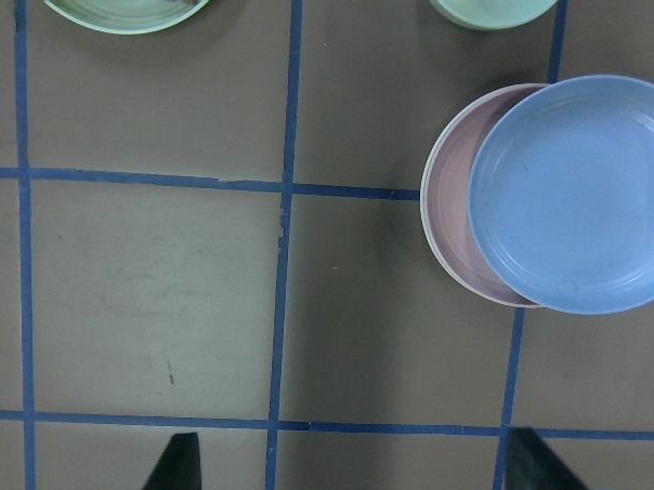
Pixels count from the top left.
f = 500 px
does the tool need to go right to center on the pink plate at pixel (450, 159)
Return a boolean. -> True
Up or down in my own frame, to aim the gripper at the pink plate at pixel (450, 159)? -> Up
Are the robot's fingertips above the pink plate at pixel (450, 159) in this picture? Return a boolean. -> False
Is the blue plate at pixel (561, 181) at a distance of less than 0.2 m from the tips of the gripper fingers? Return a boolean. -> False
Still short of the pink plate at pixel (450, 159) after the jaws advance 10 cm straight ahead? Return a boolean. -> True
